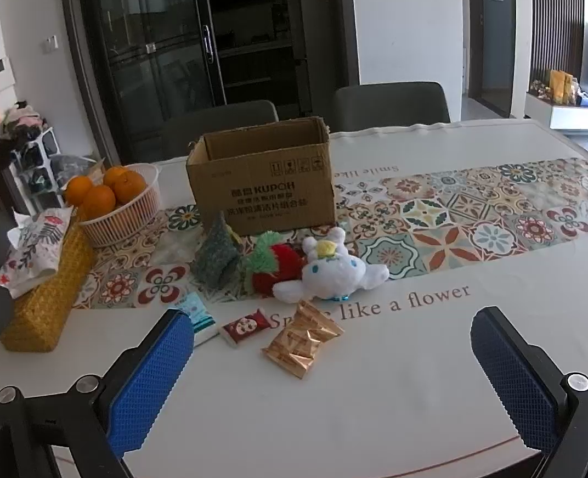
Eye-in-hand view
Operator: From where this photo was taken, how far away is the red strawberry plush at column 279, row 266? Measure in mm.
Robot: 459
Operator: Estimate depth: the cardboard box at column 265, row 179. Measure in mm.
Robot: 529
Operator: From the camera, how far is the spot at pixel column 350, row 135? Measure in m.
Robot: 0.905
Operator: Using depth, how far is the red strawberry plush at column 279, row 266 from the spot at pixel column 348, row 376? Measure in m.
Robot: 0.174
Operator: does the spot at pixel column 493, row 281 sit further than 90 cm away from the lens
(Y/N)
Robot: N
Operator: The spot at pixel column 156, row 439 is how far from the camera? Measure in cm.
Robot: 32.1
